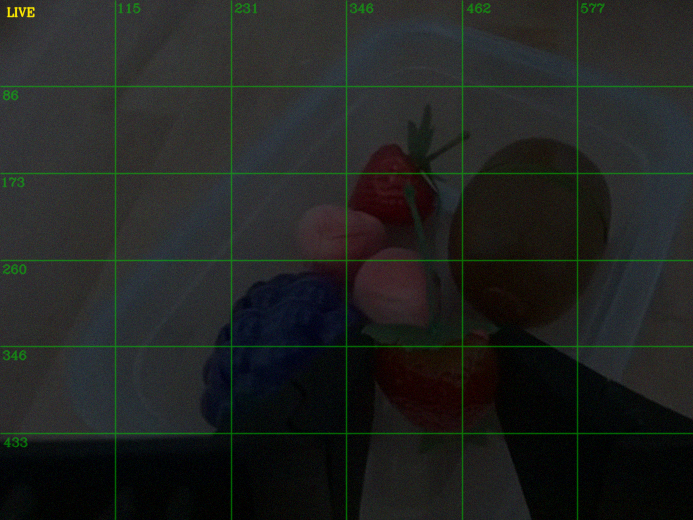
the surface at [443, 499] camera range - 14.2 cm
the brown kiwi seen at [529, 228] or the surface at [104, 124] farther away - the surface at [104, 124]
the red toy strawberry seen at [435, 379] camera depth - 9.2 cm
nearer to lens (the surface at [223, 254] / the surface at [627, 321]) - the surface at [627, 321]
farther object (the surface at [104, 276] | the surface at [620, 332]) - the surface at [104, 276]
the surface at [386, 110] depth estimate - 21.7 cm
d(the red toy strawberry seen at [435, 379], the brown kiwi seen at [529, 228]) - 6.7 cm
